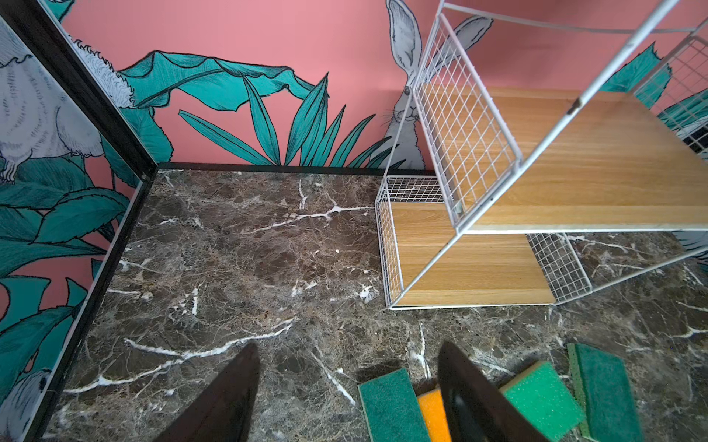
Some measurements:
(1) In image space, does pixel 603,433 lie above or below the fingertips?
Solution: Below
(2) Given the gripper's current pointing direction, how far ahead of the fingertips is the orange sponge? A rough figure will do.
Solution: Approximately 13 cm
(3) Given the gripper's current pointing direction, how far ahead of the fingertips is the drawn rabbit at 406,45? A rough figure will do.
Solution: Approximately 40 cm
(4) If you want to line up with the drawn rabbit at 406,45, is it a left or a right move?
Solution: Right
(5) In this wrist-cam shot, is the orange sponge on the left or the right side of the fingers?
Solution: Right
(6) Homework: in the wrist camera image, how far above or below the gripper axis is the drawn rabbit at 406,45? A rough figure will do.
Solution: Up 13 cm
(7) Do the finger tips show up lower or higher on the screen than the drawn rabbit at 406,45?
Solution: Lower
